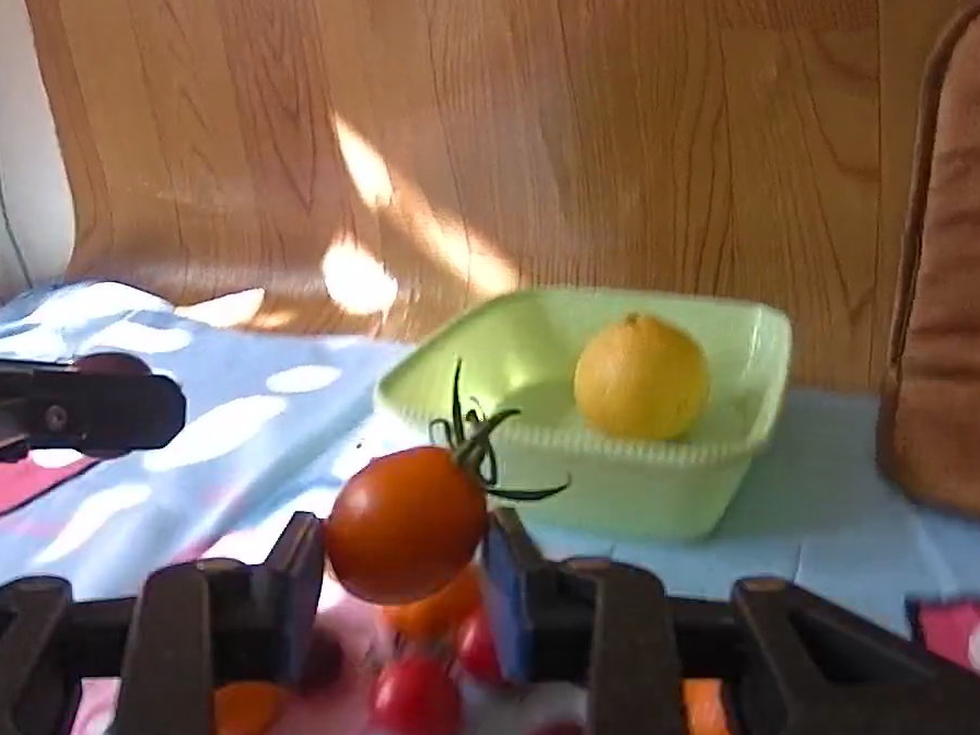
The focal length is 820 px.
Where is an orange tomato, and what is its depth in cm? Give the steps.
Position in the image: (405, 538)
Endpoints: (344, 588), (464, 468)
Span in pixels = √((464 − 344)² + (588 − 468)²) = 170 px
Real span ≈ 3.0 cm
Depth = focal length × real span ÷ span in pixels = 820 × 3.0 ÷ 170 = 14.5 cm
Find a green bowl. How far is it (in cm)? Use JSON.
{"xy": [681, 500], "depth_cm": 29.8}
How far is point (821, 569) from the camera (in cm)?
28.4
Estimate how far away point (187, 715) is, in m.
0.064
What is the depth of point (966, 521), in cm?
28.7
